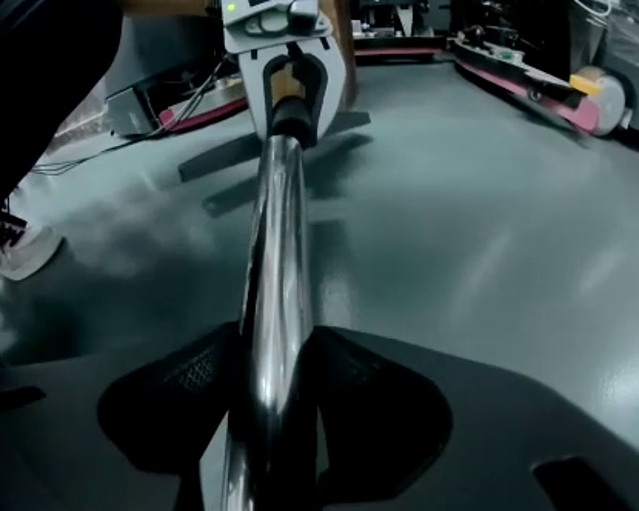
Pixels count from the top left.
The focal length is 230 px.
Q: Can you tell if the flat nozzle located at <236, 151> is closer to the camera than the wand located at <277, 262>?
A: no
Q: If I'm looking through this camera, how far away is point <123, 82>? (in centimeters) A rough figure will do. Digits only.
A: 34
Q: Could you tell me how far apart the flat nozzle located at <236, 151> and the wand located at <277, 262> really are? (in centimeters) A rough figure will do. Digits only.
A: 16
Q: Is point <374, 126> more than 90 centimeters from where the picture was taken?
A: no
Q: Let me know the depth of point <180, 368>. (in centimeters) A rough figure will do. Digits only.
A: 6
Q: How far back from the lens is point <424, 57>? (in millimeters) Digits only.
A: 656
